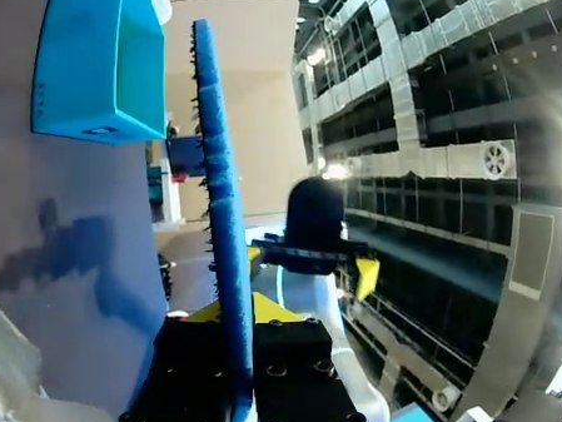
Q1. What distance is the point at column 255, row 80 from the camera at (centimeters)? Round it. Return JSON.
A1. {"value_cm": 245}

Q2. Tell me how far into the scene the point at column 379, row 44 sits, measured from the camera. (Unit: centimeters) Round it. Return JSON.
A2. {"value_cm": 462}

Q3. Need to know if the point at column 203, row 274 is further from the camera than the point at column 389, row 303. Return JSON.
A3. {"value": false}

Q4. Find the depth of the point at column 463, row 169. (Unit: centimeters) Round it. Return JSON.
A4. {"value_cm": 359}

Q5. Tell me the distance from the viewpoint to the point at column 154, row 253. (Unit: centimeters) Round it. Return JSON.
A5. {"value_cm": 91}

